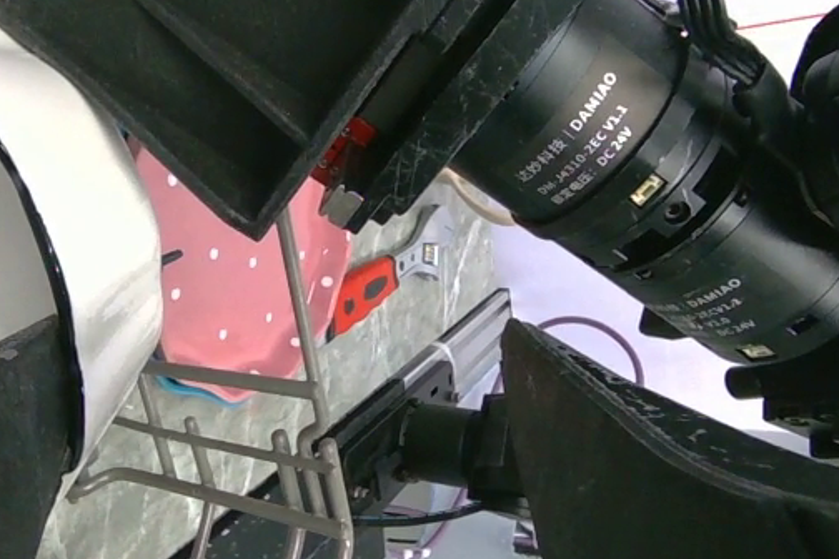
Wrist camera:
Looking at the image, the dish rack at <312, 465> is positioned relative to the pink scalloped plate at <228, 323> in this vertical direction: down.
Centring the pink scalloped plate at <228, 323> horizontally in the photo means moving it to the right.
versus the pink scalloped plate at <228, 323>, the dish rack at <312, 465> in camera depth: closer
